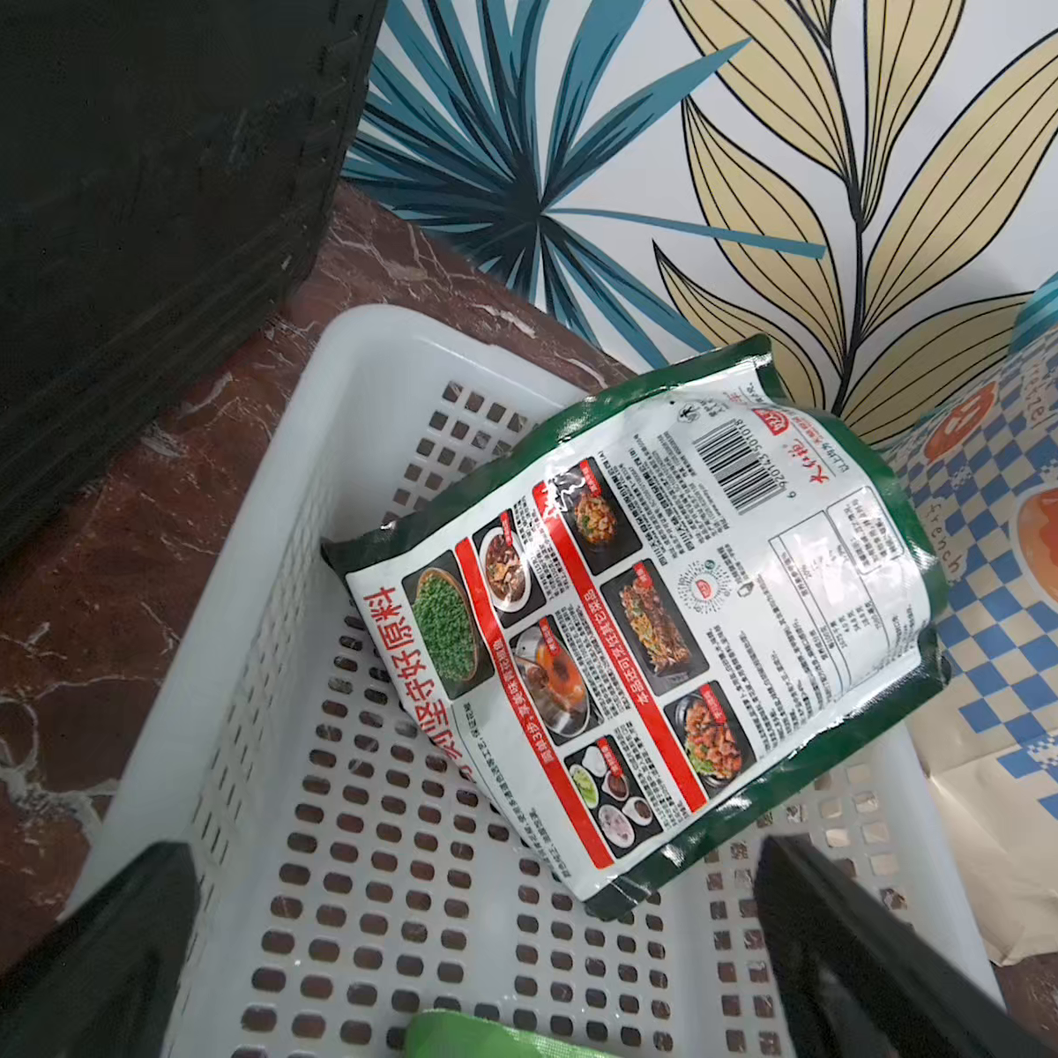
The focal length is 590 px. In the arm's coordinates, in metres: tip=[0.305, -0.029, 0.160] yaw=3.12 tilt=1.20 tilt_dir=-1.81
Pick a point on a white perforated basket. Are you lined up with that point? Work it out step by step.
White perforated basket: pixel (379, 905)
Going straight down, the gripper lands at: (262, 946)
Gap right in the image ≈ 0.039 m
Gap up in the image ≈ 0.013 m
Image right, in the arm's axes = (cos(yaw), sin(yaw)) = (cos(3.12), sin(3.12)) = (-1.000, 0.022)
Image up, in the arm's axes = (-sin(yaw), cos(yaw)) = (-0.022, -1.000)
Move = gap right × image right + gap up × image up = 0.039 × (-1.000, 0.022) + 0.013 × (-0.022, -1.000) = (-0.039, -0.012) m
Goal = tip + move = (0.305, -0.029) + (-0.039, -0.012) = (0.266, -0.041) m
Distance to move = √((-0.039)² + (-0.012)²) = 0.041 m
Lined up (within 0.02 m)? 0.041 ≥ 0.02, so no
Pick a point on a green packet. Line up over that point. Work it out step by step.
Green packet: pixel (649, 614)
Going straight down, the gripper lands at: (262, 946)
Gap right in the image ≈ 0.105 m
Gap up in the image ≈ 0.098 m
Image right, in the arm's axes = (cos(yaw), sin(yaw)) = (cos(3.12), sin(3.12)) = (-1.000, 0.022)
Image up, in the arm's axes = (-sin(yaw), cos(yaw)) = (-0.022, -1.000)
Move = gap right × image right + gap up × image up = 0.105 × (-1.000, 0.022) + 0.098 × (-0.022, -1.000) = (-0.107, -0.096) m
Goal = tip + move = (0.305, -0.029) + (-0.107, -0.096) = (0.198, -0.125) m
Distance to move = √((-0.107)² + (-0.096)²) = 0.144 m
Already lined up (within 0.02 m)? 0.144 ≥ 0.02, so no
